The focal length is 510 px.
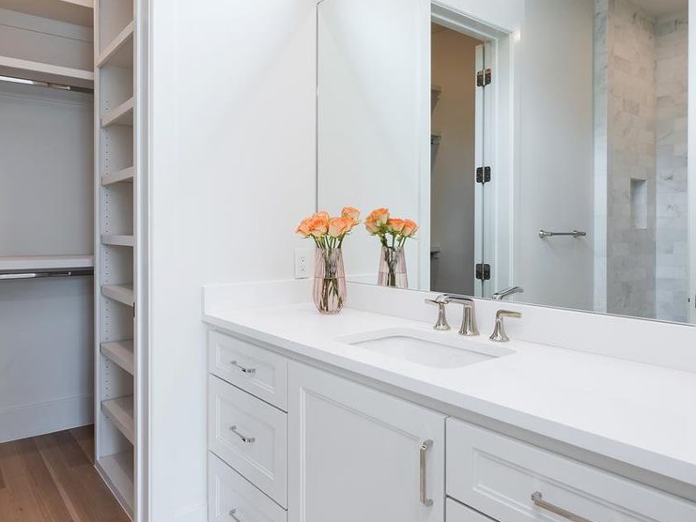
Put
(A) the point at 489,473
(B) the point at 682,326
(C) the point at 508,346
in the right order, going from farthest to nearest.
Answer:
(C) the point at 508,346 → (B) the point at 682,326 → (A) the point at 489,473

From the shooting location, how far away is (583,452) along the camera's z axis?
0.75 metres

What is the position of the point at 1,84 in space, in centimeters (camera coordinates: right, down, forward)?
(-165, -84, 239)

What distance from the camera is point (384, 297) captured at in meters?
1.75

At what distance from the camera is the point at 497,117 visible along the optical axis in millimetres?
1462

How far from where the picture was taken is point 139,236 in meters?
1.62

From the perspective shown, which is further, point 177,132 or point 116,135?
point 116,135

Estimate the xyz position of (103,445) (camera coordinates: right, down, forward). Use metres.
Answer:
(-1.08, 0.82, 2.24)

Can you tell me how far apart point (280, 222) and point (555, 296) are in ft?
3.26

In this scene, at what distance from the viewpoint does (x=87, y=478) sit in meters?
2.15

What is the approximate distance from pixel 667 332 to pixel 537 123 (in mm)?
598

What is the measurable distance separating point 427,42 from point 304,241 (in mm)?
807

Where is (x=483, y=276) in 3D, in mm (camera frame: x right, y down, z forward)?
(386, 44, 1487)

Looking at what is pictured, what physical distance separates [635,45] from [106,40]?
200cm

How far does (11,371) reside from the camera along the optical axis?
2508 millimetres

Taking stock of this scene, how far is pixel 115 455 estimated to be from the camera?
2259mm

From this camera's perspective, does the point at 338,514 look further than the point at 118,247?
No

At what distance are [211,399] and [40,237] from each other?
5.09ft

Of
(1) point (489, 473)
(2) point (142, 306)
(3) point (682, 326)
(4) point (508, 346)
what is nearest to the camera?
(1) point (489, 473)

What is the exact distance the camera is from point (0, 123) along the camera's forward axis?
243cm

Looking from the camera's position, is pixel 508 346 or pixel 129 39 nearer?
pixel 508 346

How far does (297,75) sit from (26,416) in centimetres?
215

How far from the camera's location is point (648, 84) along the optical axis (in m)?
1.13
